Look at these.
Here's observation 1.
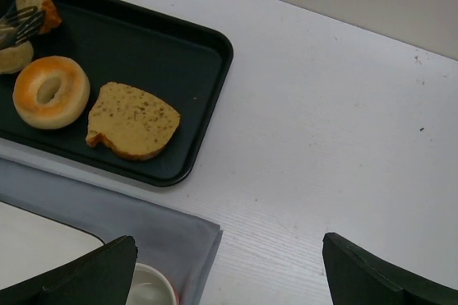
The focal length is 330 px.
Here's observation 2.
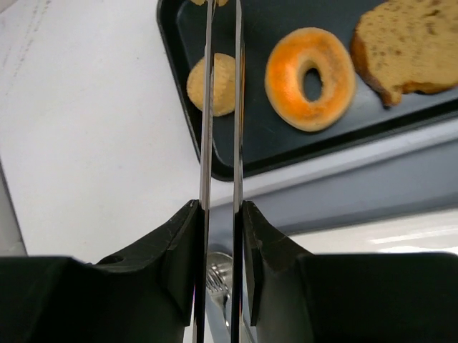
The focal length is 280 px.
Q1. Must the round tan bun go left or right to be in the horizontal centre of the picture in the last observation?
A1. left

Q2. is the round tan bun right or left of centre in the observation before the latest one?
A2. left

